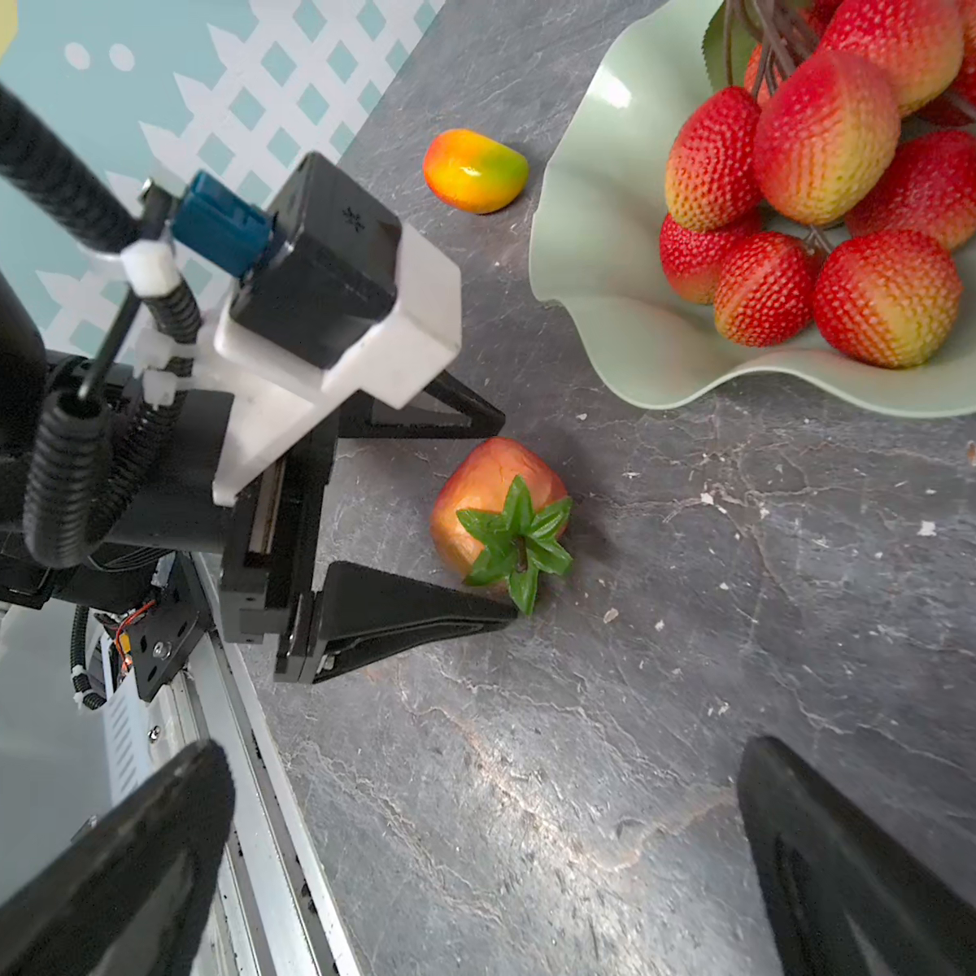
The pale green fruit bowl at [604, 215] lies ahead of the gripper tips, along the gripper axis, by 19.4 centimetres.
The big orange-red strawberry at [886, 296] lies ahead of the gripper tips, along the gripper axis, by 9.7 centimetres.
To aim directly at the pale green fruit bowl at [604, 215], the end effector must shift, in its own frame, up.
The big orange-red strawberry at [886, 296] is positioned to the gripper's right.
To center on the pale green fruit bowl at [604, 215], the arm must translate right.
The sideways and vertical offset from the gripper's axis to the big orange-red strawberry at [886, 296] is 11.6 centimetres right and 5.8 centimetres up.
